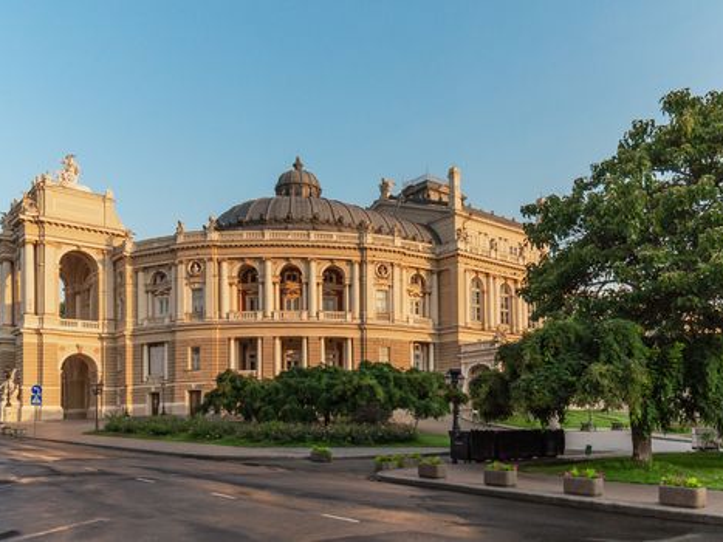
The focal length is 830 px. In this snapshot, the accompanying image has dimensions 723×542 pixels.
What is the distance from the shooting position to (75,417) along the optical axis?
76730mm

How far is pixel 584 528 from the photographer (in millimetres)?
15379

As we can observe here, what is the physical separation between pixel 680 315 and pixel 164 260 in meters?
55.2

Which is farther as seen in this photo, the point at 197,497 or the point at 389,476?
the point at 389,476

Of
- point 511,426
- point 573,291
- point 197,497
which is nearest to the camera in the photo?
point 197,497

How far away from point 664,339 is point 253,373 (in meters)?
48.4

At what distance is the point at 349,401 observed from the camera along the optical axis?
4318 centimetres

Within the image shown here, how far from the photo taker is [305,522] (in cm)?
1580

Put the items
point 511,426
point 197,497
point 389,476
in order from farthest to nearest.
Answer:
point 511,426 → point 389,476 → point 197,497

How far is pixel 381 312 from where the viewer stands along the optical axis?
74915mm

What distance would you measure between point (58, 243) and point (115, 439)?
30715 millimetres

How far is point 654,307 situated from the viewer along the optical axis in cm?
2694

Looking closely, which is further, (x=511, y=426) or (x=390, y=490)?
(x=511, y=426)

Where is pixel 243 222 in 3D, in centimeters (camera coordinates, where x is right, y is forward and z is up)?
(-1118, 7892, 464)

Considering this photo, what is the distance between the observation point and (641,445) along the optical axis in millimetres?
25358

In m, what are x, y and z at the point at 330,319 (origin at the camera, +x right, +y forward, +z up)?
(-2.67, 71.71, -4.23)

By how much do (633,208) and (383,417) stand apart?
21.8m

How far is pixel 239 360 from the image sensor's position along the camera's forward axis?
2843 inches

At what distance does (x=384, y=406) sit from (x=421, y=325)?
34087 mm

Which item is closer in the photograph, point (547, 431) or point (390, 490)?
point (390, 490)

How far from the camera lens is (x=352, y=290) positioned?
7335 cm

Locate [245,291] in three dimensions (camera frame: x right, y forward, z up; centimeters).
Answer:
(-1040, 7440, -188)

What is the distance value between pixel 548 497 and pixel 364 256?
54.7m
